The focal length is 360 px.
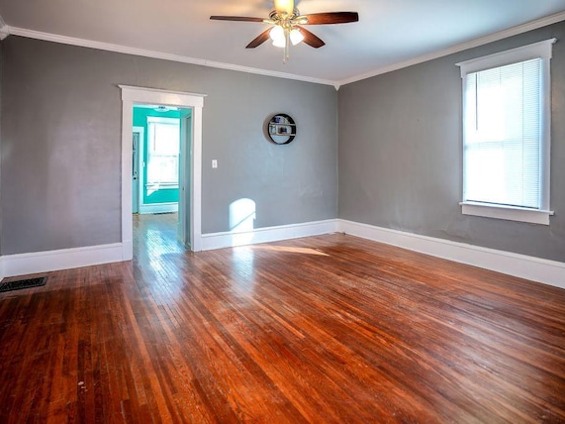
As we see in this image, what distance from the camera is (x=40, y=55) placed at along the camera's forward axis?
419 centimetres

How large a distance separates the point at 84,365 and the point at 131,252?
8.92 ft

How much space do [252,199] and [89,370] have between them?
3828 mm

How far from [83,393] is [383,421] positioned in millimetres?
1606

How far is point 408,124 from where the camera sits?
17.5ft

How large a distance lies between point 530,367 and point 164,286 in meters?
3.22

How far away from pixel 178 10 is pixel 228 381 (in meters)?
3.32

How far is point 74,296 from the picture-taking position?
3.55m

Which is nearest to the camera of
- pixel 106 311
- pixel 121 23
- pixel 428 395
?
pixel 428 395

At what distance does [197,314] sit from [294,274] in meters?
1.41

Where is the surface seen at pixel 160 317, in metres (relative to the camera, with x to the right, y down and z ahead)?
(-1.01, 0.88, 3.04)

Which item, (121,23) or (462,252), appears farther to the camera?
(462,252)

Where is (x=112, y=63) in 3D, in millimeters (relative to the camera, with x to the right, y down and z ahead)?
(-2135, -1858, 4599)

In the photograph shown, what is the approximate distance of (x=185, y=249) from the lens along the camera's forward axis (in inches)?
219

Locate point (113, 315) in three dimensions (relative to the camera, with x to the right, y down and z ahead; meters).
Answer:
(-1.43, 0.87, 3.09)

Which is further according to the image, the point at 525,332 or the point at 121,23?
the point at 121,23

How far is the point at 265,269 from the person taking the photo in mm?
4404

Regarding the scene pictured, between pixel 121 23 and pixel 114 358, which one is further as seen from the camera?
pixel 121 23

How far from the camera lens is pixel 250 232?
5.84 m

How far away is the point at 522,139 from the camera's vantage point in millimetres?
3919

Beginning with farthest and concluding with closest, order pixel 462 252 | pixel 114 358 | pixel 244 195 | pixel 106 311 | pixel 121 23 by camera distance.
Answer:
pixel 244 195 > pixel 462 252 > pixel 121 23 > pixel 106 311 > pixel 114 358

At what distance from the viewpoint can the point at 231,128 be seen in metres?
5.55

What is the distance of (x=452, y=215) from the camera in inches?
188
